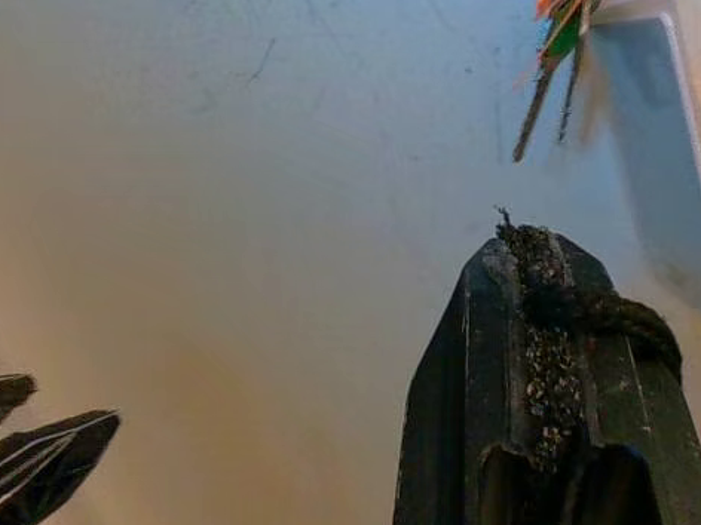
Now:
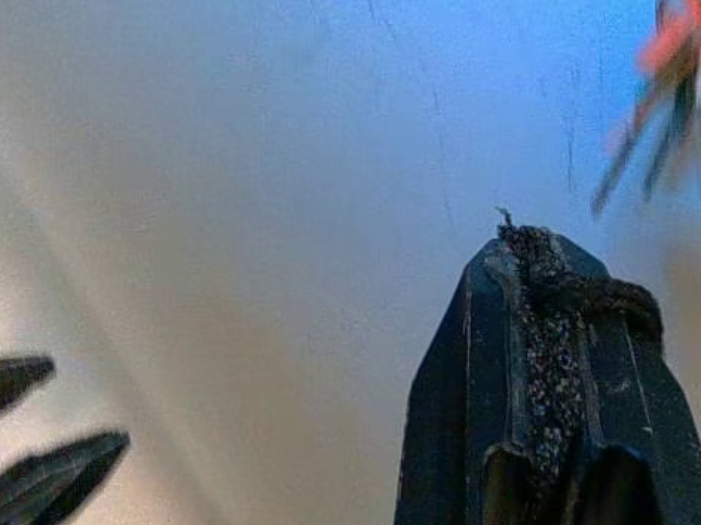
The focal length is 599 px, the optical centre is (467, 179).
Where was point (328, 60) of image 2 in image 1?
[276, 71]
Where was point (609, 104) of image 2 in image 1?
[525, 75]
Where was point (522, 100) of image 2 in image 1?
[450, 83]
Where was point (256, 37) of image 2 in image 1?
[208, 58]
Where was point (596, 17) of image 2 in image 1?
out of view
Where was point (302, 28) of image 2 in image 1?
[250, 44]
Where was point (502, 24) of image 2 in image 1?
[428, 15]
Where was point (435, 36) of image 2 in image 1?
[371, 35]
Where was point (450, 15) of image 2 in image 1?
[383, 13]
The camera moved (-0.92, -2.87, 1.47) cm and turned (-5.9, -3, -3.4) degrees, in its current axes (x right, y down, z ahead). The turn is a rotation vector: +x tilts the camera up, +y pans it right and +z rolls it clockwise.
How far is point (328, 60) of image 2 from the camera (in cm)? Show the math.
Match in image 1: (276, 71)
Lens distortion: small
Without the rotation = (276, 71) rotated by (5.9, 3, 3.4) degrees = (314, -2)
Parallax in y = -2 − 60 = -62 px
Pixels from centre = -2 − 179 = -181 px
Depth = (focal length × move down − pixels from centre × move ahead) ÷ parallax = (599 × (-2.87) − (-181) × 1.47) ÷ (-62) = (-1719.13 − (-266.07)) ÷ (-62) = -1453.06 ÷ (-62) = 23.4 cm
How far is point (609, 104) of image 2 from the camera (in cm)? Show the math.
Match in image 1: (525, 75)
Lens distortion: small
Without the rotation = (525, 75) rotated by (5.9, 3, 3.4) degrees = (567, 14)
Parallax in y = 14 − 104 = -90 px
Pixels from centre = 14 − 179 = -165 px
Depth = (focal length × move down − pixels from centre × move ahead) ÷ parallax = (599 × (-2.87) − (-165) × 1.47) ÷ (-90) = (-1719.13 − (-242.55)) ÷ (-90) = -1476.58 ÷ (-90) = 16.4 cm
